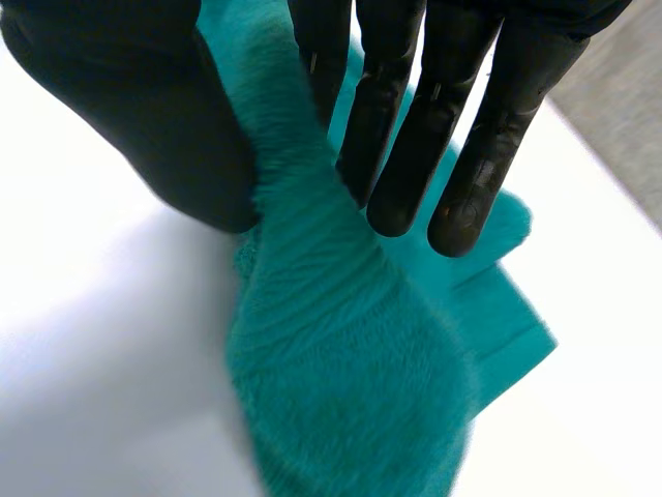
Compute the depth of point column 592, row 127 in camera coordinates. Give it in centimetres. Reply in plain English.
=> Looks like 57.6 cm.
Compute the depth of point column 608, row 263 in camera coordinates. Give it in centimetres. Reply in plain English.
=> Looks like 38.9 cm.
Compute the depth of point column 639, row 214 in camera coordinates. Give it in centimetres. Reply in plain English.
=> Looks like 53.4 cm.
